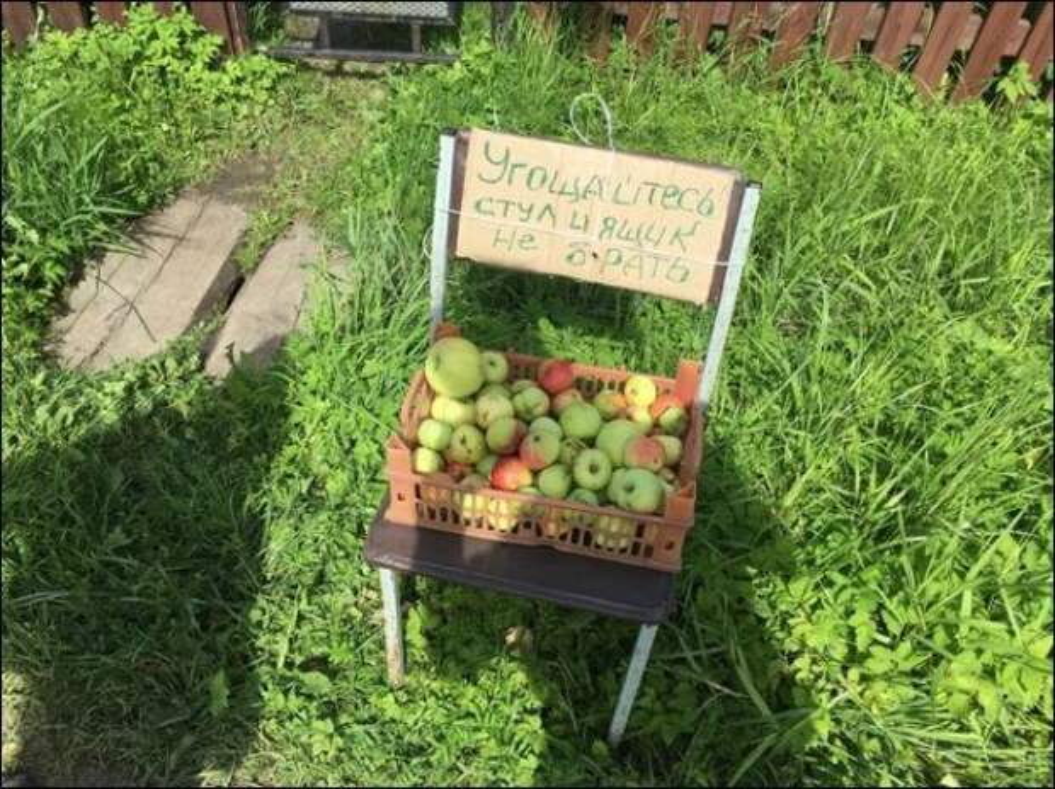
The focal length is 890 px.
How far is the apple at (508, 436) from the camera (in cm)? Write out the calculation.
Edges: (484, 432), (526, 432)
Physical span ≈ 9.6 cm
Apparent span = 526 - 484 = 42 px
Distance = focal length × physical span / apparent span = 890 × 9.6 / 42 = 203.4 cm
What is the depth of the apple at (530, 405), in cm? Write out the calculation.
Edges: (514, 409), (548, 395)
Physical span ≈ 8.7 cm
Apparent span = √((548 - 514)² + (409 - 395)²) = 37 px
Distance = focal length × physical span / apparent span = 890 × 8.7 / 37 = 209.3 cm
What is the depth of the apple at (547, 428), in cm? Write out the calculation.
Edges: (528, 426), (563, 432)
Physical span ≈ 8.0 cm
Apparent span = √((563 - 528)² + (432 - 426)²) = 36 px
Distance = focal length × physical span / apparent span = 890 × 8.0 / 36 = 197.8 cm
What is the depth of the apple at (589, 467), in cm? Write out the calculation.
Edges: (592, 448), (592, 491)
Physical span ≈ 9.5 cm
Apparent span = 491 - 448 = 43 px
Distance = focal length × physical span / apparent span = 890 × 9.5 / 43 = 196.6 cm
